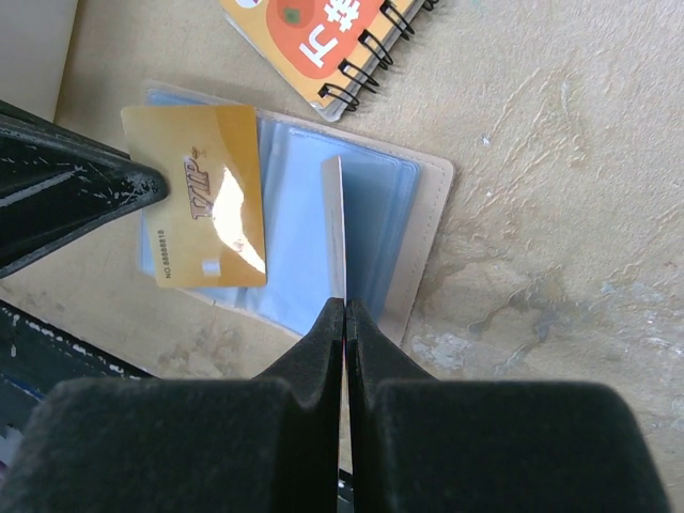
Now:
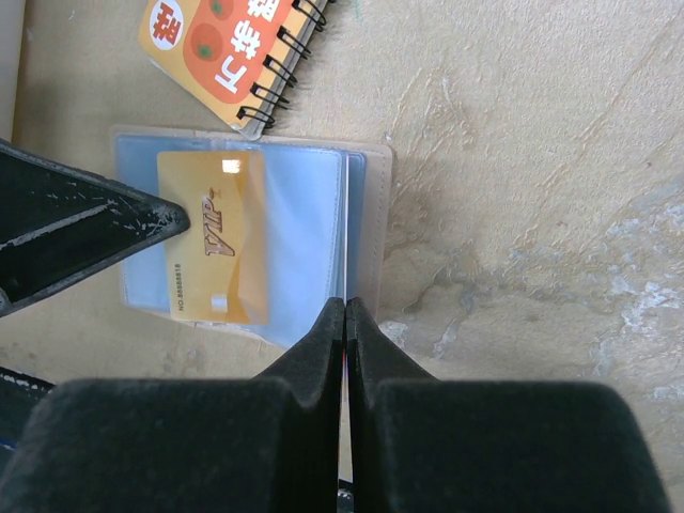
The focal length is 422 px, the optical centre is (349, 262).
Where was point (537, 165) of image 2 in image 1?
[655, 196]
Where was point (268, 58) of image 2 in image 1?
[365, 33]
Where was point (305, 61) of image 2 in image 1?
[404, 41]
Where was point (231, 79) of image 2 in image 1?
[318, 51]
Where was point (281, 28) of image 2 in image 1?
[386, 1]
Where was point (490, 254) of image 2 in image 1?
[578, 284]
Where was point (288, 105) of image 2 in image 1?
[376, 88]
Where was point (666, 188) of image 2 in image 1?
out of view
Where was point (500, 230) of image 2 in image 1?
[596, 260]
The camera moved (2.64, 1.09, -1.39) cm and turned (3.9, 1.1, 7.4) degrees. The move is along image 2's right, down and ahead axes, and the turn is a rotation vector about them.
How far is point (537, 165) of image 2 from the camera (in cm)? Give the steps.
Match in image 1: (655, 196)
Lens distortion: small
Corrected for the turn = (655, 196) rotated by (-3.9, -1.1, -7.4) degrees = (631, 189)
Disparity in x = 631 - 537 = 94 px
Pixels from centre = 631 - 349 = 282 px
Depth = (focal length * move right - pixels from centre * move ahead) / disparity = (422 * 2.64 - 282 * (-1.39)) / 94 = (1114.08 - (-391.98)) / 94 = 1506.06 / 94 = 16.0 cm
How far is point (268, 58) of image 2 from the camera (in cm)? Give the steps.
Match in image 1: (365, 33)
Lens distortion: small
Corrected for the turn = (365, 33) rotated by (-3.9, -1.1, -7.4) degrees = (330, 69)
Disparity in x = 330 - 268 = 62 px
Pixels from centre = 330 - 349 = -19 px
Depth = (focal length * move right - pixels from centre * move ahead) / disparity = (422 * 2.64 - (-19) * (-1.39)) / 62 = (1114.08 - 26.41) / 62 = 1087.67 / 62 = 17.5 cm
